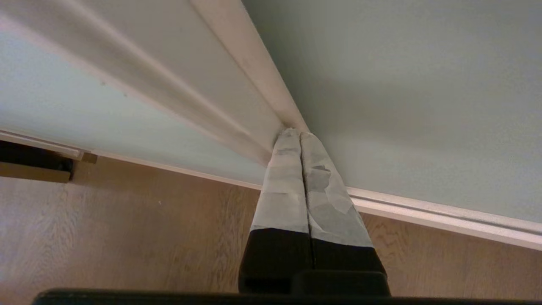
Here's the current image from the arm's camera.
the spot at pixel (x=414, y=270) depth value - 70 cm
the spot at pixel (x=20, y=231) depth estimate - 102 cm
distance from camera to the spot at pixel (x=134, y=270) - 87 cm
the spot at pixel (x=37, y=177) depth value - 92 cm
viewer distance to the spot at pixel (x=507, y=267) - 66 cm
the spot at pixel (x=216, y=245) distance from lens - 83 cm
